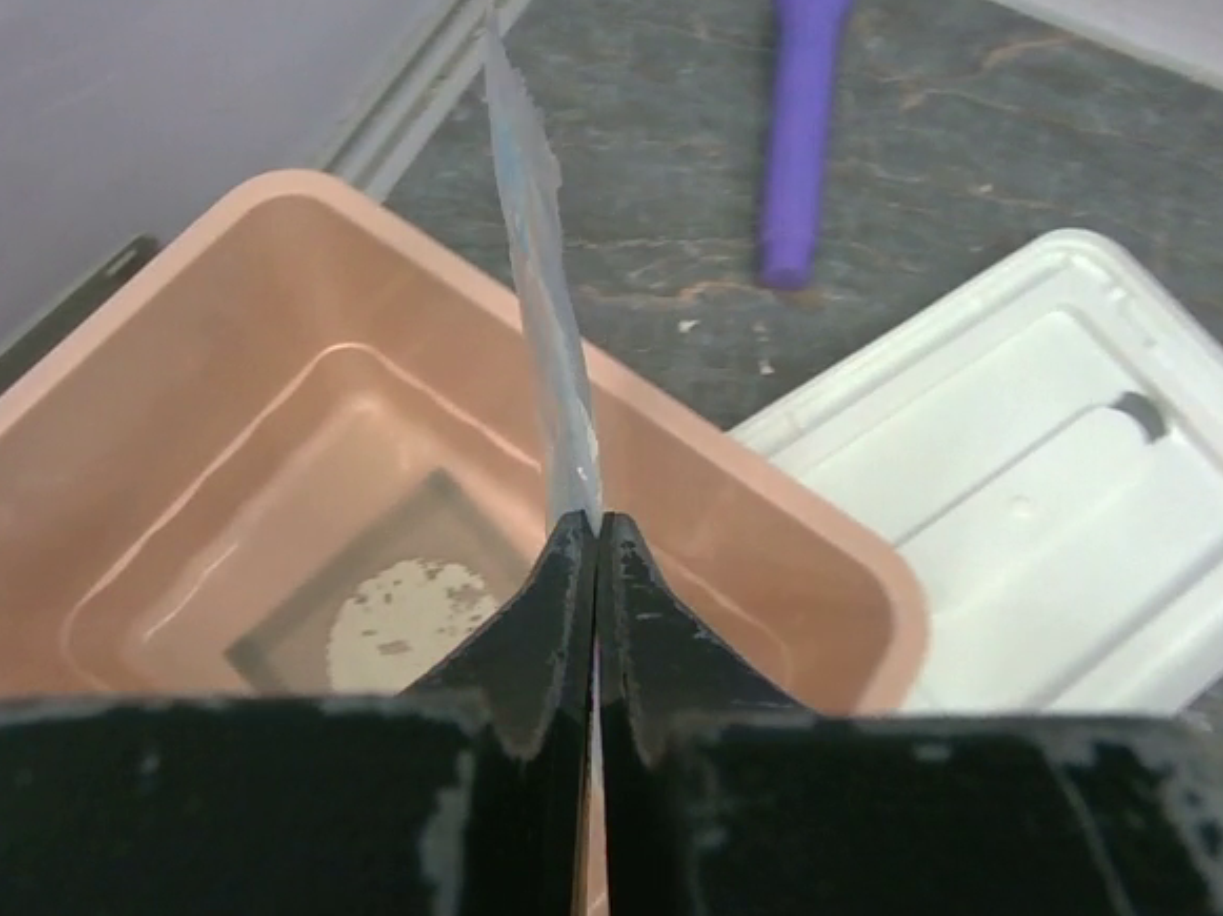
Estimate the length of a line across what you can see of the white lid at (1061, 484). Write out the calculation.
Real span ≈ 22.4 cm
Edge pixels: (946, 300), (1194, 696)
Apparent span = √((1194 − 946)² + (696 − 300)²) = 467 px
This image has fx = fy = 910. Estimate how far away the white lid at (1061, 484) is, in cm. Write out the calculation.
Depth = focal length × real span ÷ apparent span = 910 × 22.4 ÷ 467 = 43.6 cm
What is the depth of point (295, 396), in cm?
41.6
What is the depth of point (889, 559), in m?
0.288
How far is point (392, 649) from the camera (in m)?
0.407
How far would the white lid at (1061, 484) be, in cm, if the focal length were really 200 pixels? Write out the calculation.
Depth = focal length × real span ÷ apparent span = 200 × 22.4 ÷ 467 = 9.6 cm
